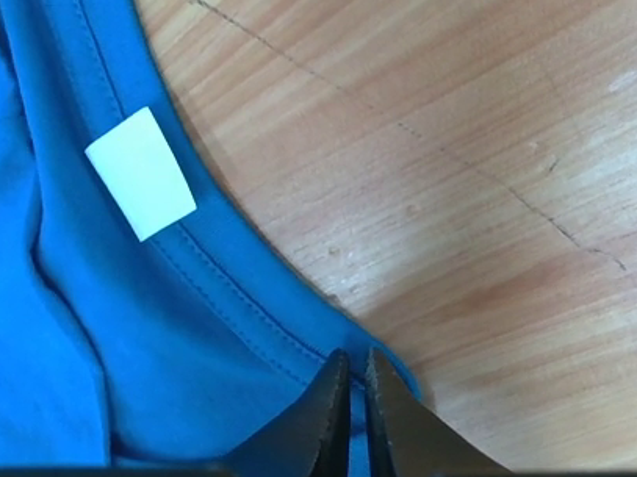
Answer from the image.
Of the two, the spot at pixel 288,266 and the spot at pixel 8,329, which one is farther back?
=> spot at pixel 8,329
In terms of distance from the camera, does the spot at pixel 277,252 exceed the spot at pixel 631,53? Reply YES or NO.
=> YES
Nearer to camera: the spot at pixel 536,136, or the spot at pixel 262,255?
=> spot at pixel 536,136
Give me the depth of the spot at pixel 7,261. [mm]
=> 166
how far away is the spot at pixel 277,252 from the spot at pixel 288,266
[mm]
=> 4
